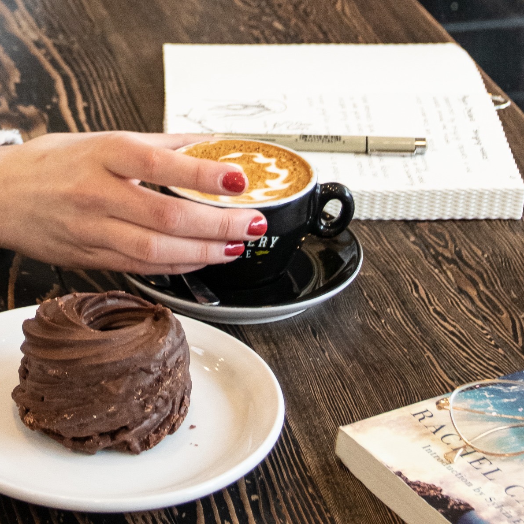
Subtracting the depth of the black coffee mug at (280, 233) from that of the white notebook at (361, 108) gives 17.9 centimetres.
Looking at the white ceramic plate and the spot at (405, 215), the one further back is the spot at (405, 215).
In this image, the depth of the chocolate doughnut is roughly 51.5 centimetres.
The silver pen has a depth from the camera of 74.3 centimetres.
Relative to the camera, the spot at (79, 376) sits at a depth of 51.7 centimetres.
Of the spot at (165, 219) and the spot at (36, 447), the lower depth value goes to the spot at (36, 447).
As the crow flies, the white notebook at (361, 108) to the black coffee mug at (280, 233) is 21.9 centimetres.
The chocolate doughnut at (104, 373) lies at a distance from the white ceramic plate at (100, 476) of about 4.7 centimetres.
